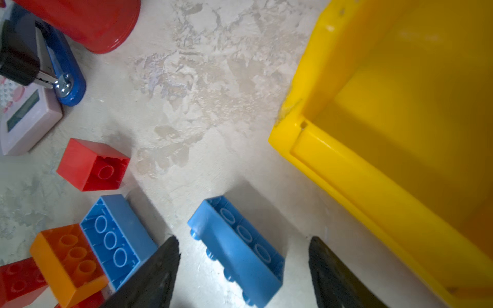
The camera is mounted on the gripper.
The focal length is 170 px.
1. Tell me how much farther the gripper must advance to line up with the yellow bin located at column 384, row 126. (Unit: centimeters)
5.2
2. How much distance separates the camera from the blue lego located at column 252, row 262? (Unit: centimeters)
9.6
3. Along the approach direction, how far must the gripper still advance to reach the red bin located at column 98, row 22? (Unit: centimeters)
15.1
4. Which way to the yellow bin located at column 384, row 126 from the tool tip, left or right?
right
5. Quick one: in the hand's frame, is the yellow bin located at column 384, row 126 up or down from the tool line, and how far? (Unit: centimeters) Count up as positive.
5.0
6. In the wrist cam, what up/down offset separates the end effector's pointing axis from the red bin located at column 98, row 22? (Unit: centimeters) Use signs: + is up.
12.0
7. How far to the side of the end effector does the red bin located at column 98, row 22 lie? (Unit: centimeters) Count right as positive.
-15.1
